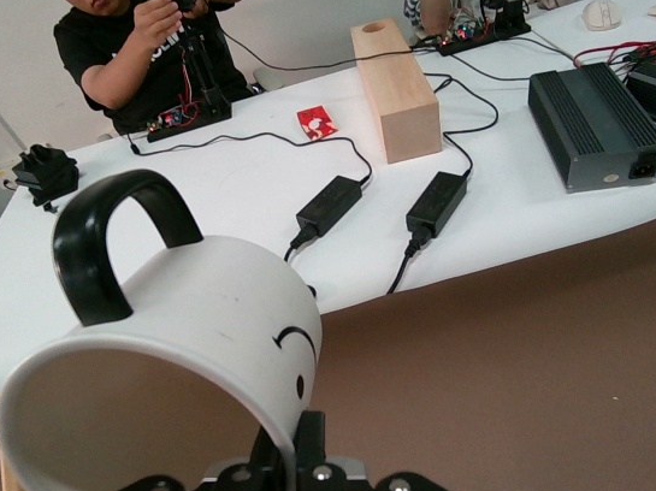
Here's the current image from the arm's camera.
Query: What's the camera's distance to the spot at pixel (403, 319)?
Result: Somewhere near 55 centimeters.
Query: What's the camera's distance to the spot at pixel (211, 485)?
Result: Somewhere near 12 centimeters.
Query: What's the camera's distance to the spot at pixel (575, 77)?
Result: Somewhere near 76 centimeters.
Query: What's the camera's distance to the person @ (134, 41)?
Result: Somewhere near 100 centimeters.
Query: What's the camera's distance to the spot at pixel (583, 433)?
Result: Somewhere near 42 centimeters.
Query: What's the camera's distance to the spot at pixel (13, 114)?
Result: Somewhere near 186 centimeters.
